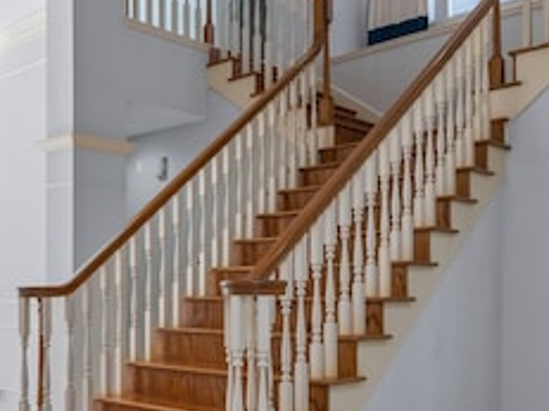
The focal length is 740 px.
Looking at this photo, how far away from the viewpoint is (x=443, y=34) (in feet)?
21.6

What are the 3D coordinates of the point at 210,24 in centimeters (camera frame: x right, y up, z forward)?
(-56, 146, 630)

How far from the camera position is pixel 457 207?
4.61 meters

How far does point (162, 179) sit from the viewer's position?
7.06 metres

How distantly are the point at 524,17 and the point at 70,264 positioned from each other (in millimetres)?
3328

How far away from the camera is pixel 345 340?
11.7 feet

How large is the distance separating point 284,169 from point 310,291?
185cm

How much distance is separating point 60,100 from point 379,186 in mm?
2435

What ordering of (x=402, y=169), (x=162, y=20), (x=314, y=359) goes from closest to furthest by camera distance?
(x=314, y=359)
(x=402, y=169)
(x=162, y=20)

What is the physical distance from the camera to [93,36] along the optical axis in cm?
534

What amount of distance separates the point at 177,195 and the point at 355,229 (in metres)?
1.03

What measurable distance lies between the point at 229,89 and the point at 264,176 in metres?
1.47

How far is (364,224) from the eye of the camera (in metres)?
3.91

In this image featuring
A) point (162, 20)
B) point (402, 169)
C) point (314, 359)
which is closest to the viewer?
point (314, 359)

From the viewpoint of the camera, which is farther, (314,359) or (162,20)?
(162,20)

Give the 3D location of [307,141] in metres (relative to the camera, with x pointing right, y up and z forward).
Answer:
(0.20, 0.44, 5.61)

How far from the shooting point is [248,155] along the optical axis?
485 cm

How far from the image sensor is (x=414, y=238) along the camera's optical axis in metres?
4.28

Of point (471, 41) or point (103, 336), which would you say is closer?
point (103, 336)

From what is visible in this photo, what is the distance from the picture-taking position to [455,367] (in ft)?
14.4

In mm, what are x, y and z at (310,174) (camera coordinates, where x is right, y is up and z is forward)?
(209, 201, 5421)

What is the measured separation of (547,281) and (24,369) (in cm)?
311
